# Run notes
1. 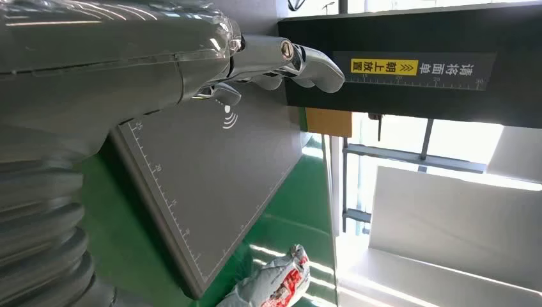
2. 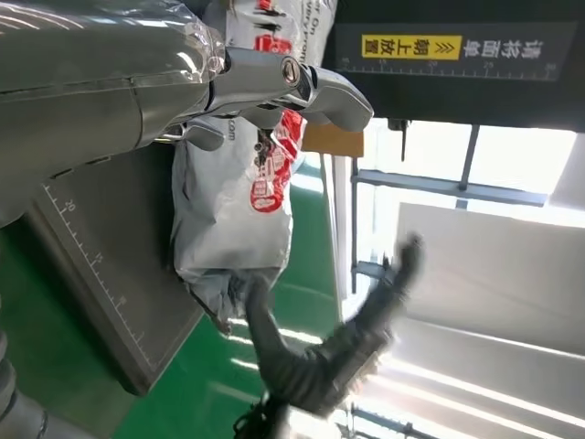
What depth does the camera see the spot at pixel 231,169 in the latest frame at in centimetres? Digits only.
28.0
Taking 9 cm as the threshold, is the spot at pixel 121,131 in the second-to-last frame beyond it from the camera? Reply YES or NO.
YES
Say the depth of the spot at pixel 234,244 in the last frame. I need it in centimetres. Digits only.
31.5
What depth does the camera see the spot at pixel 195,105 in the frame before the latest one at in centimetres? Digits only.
30.2
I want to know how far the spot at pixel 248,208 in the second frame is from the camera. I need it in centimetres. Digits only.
30.2
